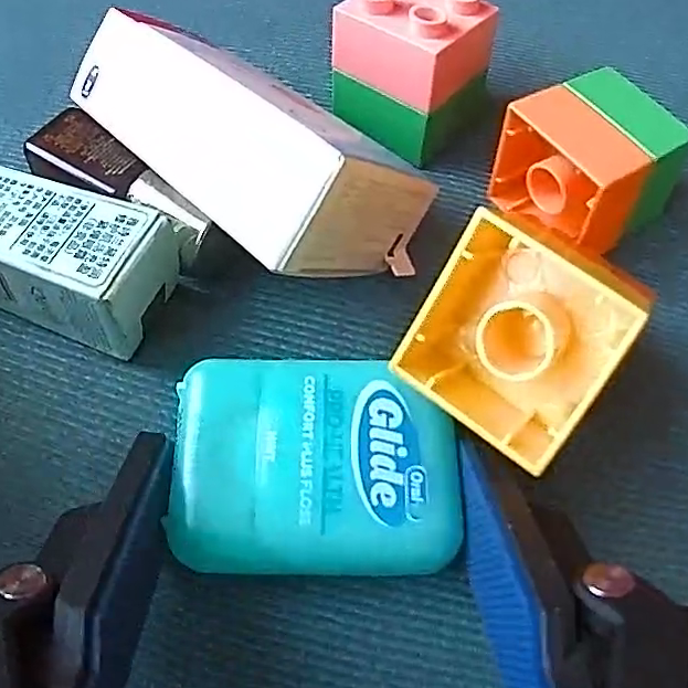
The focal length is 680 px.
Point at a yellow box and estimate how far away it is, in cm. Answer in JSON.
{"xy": [524, 327], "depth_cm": 10.5}
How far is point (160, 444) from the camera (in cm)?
11.0
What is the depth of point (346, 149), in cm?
12.0
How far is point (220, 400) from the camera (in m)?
0.117
